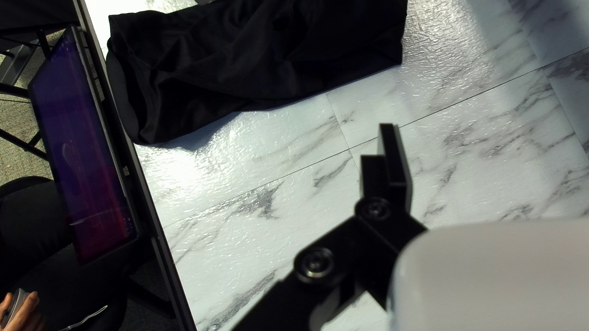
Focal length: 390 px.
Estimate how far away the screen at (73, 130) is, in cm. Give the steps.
Actual span ≈ 34.0 cm
Edges: (51, 54), (109, 252)
Apparent span = √((109 - 51)² + (252 - 54)²) = 206 px
Depth = focal length × actual span / apparent span = 390 × 34.0 / 206 = 64.4 cm
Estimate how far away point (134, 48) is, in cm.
56.5
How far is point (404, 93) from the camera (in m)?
0.582
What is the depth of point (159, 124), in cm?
57.5
